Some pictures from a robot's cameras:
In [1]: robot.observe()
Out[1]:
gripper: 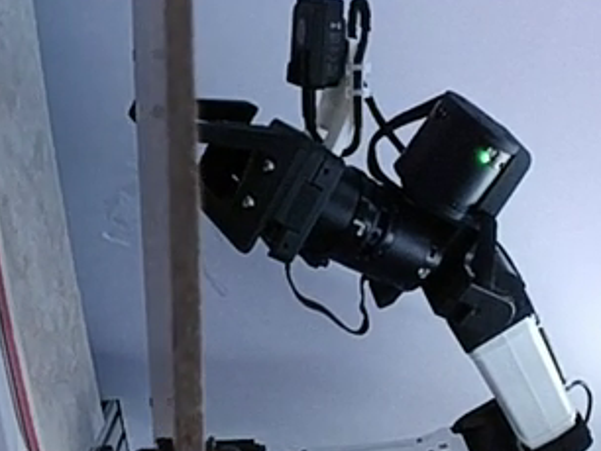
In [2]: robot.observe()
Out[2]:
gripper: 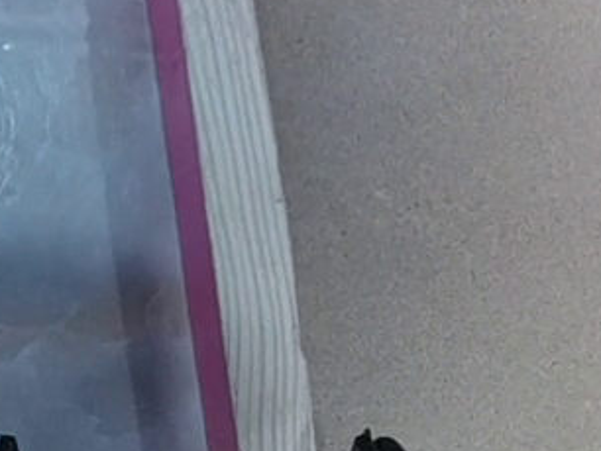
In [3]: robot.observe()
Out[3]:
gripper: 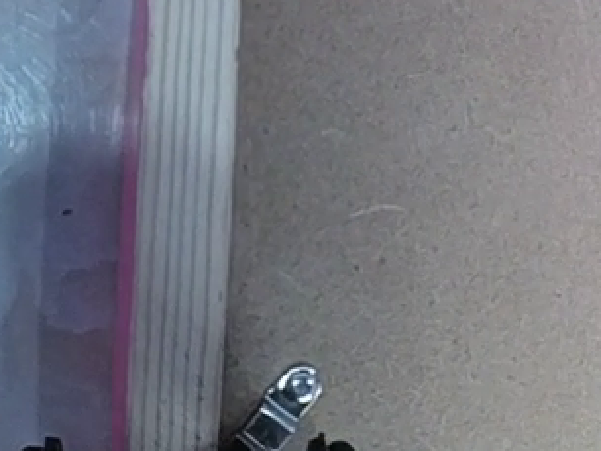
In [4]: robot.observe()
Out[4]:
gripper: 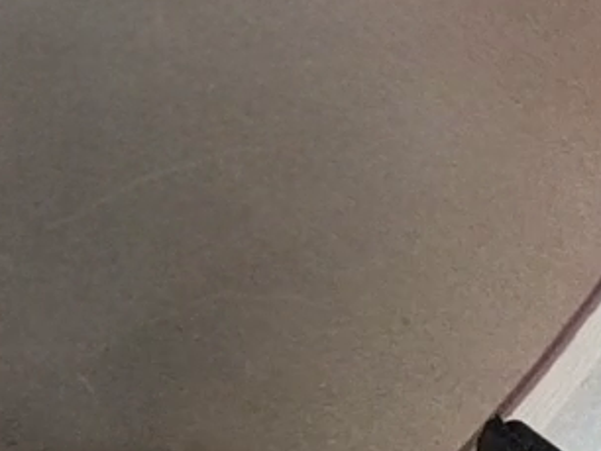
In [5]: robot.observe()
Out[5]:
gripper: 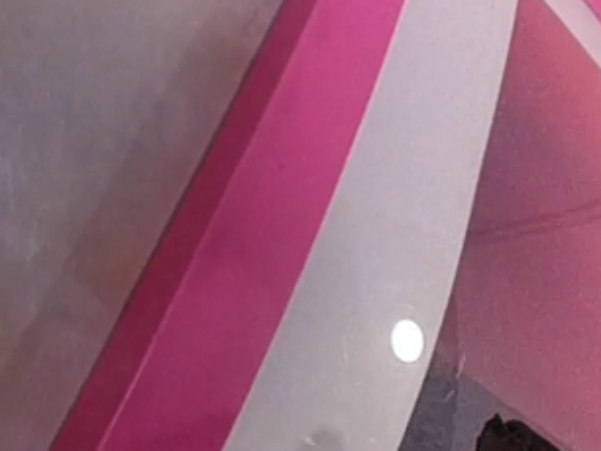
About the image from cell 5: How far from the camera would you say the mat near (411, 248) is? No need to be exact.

Approximately 17 cm

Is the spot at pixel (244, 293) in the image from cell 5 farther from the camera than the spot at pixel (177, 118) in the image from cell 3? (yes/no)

Yes

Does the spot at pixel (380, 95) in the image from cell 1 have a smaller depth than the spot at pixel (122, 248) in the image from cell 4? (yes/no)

No

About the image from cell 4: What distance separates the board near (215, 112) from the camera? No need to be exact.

Approximately 25 cm

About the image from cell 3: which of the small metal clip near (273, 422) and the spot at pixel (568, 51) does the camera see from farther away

The spot at pixel (568, 51)

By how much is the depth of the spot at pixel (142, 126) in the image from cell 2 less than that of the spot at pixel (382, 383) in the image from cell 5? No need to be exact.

3 cm

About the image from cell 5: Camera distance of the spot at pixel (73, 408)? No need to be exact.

Approximately 12 cm

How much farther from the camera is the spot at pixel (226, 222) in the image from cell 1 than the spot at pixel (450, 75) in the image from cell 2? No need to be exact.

23 cm

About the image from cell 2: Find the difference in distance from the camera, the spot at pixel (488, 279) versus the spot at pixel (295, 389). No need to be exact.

Approximately 3 cm

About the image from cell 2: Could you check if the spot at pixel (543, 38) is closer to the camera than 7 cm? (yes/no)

No

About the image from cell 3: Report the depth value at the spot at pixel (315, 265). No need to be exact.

Approximately 12 cm

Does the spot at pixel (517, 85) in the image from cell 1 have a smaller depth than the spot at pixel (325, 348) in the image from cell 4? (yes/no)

No

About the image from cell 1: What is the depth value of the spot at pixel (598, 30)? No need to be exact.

Approximately 83 cm

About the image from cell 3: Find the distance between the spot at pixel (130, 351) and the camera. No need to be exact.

Approximately 10 cm

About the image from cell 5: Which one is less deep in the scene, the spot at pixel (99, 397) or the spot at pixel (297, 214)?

The spot at pixel (99, 397)

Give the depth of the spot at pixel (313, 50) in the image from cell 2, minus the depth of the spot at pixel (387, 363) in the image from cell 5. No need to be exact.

-2 cm

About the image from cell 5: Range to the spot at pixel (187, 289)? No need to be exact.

Approximately 12 cm

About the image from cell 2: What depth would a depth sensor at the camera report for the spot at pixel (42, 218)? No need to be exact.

Approximately 12 cm

